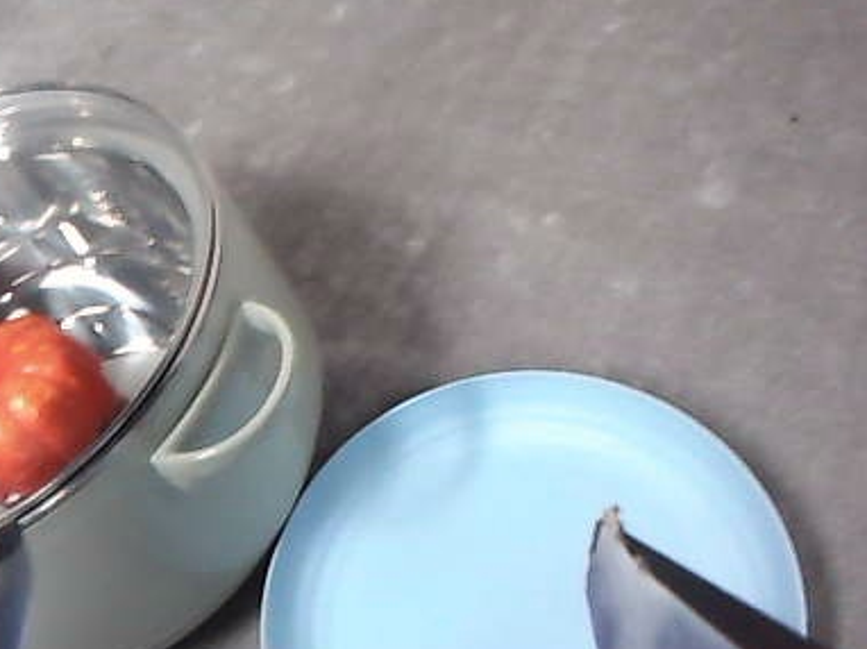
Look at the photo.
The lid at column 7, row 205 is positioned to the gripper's left.
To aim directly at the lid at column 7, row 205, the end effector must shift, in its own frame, down.
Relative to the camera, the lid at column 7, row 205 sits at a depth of 47.8 centimetres.
